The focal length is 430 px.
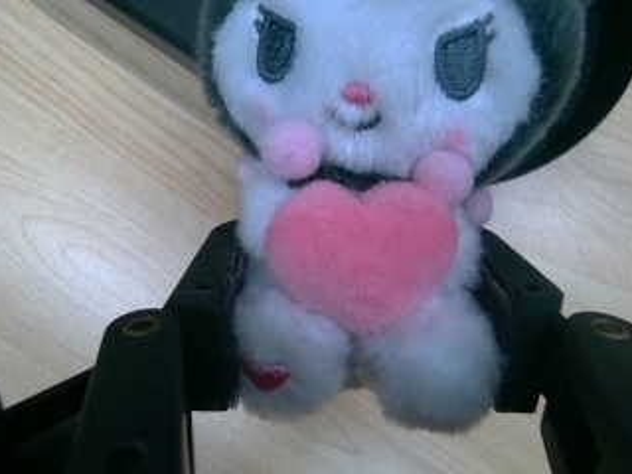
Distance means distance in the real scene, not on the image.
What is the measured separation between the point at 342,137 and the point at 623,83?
15.2 cm

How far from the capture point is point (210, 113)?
7.27 inches

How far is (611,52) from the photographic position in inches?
6.94

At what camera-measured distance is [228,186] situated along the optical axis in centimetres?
18.4

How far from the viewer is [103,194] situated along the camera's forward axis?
18.2 cm

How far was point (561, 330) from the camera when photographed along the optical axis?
7.1cm

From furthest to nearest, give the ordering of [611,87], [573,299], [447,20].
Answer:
[573,299]
[611,87]
[447,20]

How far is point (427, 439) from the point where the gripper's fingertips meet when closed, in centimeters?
11.4

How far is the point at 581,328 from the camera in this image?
0.068 metres

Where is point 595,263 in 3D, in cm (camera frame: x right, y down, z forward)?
(12.2, 1.2, 18.7)

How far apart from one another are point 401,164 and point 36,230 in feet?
0.579

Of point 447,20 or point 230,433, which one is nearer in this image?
point 447,20

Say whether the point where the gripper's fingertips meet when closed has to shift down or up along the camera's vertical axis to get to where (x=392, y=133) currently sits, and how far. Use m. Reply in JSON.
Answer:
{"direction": "up", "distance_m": 0.022}

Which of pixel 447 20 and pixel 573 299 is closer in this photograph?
pixel 447 20

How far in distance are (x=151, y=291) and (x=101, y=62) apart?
10.1 centimetres

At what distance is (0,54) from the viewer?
183 millimetres

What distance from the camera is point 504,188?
187mm

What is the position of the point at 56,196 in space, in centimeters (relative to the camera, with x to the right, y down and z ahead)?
(-11.1, -1.7, 18.2)

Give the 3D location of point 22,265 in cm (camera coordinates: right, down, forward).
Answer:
(-12.5, 1.2, 18.1)

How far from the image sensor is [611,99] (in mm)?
160

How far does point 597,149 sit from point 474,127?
165mm

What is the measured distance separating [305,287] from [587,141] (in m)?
0.182

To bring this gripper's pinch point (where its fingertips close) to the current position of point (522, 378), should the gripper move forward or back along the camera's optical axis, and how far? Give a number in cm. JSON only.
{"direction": "back", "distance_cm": 3.7}

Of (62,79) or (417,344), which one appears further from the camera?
(62,79)

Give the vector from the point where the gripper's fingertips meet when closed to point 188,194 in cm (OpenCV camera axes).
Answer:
(-6.3, -2.5, 7.1)

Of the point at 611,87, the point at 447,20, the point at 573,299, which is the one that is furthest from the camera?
the point at 573,299

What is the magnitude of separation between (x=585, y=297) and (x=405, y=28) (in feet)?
0.576
